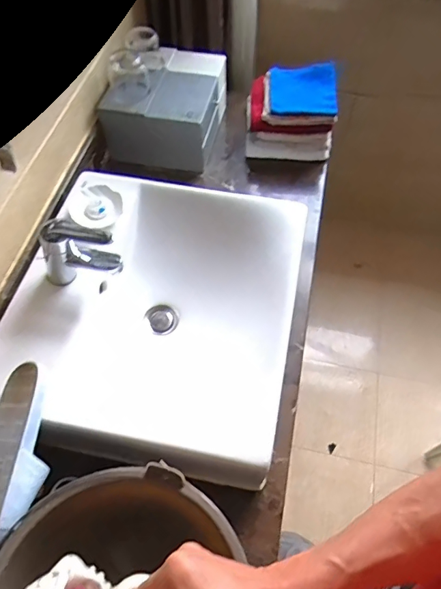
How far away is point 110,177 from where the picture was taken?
0.862 metres

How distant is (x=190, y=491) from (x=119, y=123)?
811 mm

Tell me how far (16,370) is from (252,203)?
0.453 metres

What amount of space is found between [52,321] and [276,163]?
64.2 centimetres

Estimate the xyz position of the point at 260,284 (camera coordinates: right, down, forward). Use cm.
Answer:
(7.0, -1.7, 77.6)

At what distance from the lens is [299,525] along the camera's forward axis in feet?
4.129

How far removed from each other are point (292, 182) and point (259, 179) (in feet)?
0.256

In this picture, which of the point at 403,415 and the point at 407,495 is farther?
the point at 403,415

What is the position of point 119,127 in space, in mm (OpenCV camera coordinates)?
(-229, -380, 1014)

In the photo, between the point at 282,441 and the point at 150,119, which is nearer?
the point at 282,441

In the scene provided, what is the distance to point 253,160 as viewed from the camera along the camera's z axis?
1.070 m

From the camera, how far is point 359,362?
1.547m

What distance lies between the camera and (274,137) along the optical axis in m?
1.038

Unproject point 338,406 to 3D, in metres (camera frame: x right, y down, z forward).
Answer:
(0.368, 0.349, 1.392)

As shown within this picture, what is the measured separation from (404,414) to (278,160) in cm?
85.7

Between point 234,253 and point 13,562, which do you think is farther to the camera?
point 234,253

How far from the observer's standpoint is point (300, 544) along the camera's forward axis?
1167 mm

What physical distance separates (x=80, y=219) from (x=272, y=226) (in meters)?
0.331

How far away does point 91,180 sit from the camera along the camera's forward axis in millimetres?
852

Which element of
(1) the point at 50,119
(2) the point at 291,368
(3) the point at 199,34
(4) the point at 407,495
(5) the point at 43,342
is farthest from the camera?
(3) the point at 199,34

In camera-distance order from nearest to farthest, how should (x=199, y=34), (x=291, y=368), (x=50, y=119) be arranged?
1. (x=291, y=368)
2. (x=50, y=119)
3. (x=199, y=34)

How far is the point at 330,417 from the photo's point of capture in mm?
1367

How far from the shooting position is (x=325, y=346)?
1580mm
